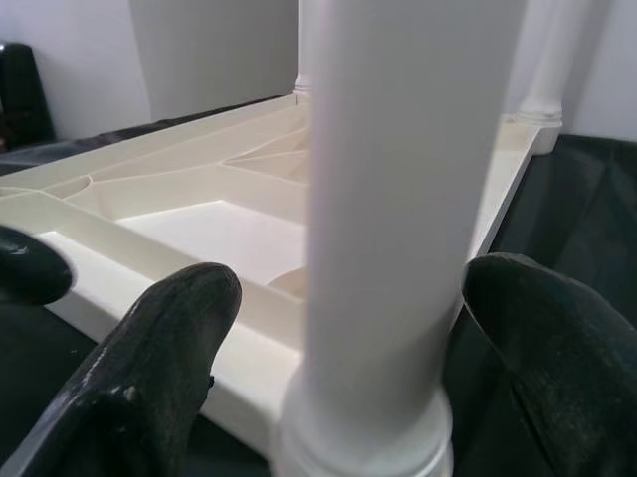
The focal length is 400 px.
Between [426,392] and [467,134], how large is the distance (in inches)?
2.30

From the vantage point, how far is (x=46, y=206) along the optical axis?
0.831 feet

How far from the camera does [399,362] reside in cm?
8.4

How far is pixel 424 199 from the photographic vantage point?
68mm

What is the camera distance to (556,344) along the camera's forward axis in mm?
66

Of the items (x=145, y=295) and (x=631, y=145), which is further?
(x=631, y=145)

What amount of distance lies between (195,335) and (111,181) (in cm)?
26.5

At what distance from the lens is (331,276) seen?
7.9 centimetres

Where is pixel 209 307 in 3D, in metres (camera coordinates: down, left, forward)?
(0.015, 0.022, 0.082)

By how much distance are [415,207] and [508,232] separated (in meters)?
0.233

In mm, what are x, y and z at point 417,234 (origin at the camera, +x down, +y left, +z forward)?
(0, -18, 72)

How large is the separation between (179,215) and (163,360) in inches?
10.20

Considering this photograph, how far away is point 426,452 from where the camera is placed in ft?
0.290

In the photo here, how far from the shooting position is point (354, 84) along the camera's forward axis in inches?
2.46

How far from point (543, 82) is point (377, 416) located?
0.458m

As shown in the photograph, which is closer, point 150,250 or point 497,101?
point 497,101

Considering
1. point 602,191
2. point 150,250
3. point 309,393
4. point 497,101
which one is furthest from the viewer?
point 602,191

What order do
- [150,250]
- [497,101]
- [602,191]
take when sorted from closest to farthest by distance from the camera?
[497,101] → [150,250] → [602,191]

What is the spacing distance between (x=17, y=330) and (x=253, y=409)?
0.146 m

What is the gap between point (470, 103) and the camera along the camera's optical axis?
6.4cm

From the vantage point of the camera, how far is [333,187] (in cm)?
7.1

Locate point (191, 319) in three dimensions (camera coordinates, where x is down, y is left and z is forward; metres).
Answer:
(0.016, 0.023, 0.074)

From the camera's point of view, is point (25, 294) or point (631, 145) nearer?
point (25, 294)
